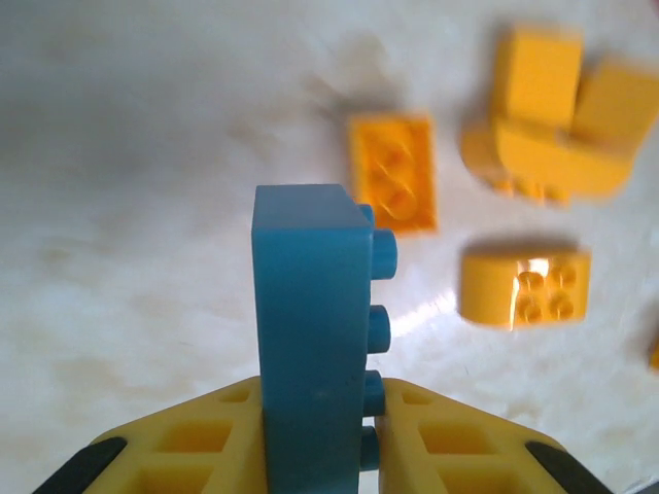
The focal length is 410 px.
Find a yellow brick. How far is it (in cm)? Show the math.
Location: (539, 61)
Edges: (529, 121), (544, 29)
Size in the image = √((544 − 529)² + (121 − 29)²) = 93 px
Real size ≈ 3.7 cm
Distance from the camera = focal length × real size ÷ size in the image = 410 × 3.7 ÷ 93 = 16.3 cm
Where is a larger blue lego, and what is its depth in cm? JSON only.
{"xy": [319, 249], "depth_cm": 6.7}
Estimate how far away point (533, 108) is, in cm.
17.1
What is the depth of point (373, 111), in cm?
17.8
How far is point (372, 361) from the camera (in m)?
0.201
